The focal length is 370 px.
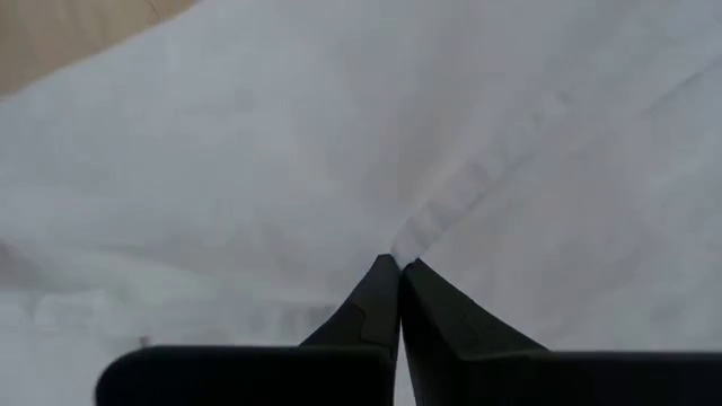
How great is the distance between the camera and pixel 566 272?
0.138m

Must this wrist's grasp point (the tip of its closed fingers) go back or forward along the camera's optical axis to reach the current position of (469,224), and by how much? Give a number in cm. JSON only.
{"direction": "forward", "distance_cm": 3.6}

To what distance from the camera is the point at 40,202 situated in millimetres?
157

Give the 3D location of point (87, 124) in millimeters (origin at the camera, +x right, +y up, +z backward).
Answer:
(-119, 35, -157)

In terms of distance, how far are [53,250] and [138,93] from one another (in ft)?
0.260

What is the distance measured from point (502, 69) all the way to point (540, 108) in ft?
0.069

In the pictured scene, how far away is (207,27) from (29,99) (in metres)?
0.086

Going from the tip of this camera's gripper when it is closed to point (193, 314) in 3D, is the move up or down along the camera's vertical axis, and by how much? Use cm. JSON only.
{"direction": "down", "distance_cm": 3.0}

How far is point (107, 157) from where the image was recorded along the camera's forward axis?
0.514ft

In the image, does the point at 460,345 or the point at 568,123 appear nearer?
the point at 460,345

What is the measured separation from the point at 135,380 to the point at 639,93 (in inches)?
6.56

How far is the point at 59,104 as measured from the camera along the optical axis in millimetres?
157

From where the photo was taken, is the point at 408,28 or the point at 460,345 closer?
the point at 460,345

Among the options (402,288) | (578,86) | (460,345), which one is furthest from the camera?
(578,86)

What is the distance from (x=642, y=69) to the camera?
0.430 feet

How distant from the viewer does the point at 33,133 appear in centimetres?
15.8

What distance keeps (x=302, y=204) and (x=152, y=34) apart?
3.80 inches

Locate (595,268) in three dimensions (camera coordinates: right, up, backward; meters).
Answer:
(0.088, -0.024, -0.137)

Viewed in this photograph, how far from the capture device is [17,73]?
16.0 centimetres

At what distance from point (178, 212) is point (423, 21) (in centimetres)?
12.7

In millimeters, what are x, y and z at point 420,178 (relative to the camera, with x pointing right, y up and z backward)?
(24, 11, -149)

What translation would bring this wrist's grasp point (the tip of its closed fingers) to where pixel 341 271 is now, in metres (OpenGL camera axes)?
(-0.019, -0.009, -0.045)

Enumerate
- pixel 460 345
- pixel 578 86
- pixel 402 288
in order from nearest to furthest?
pixel 460 345 → pixel 402 288 → pixel 578 86

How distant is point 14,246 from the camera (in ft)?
0.519

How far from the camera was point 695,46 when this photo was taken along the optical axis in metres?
0.127

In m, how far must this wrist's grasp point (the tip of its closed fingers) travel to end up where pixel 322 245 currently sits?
0.052

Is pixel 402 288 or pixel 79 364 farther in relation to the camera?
pixel 79 364
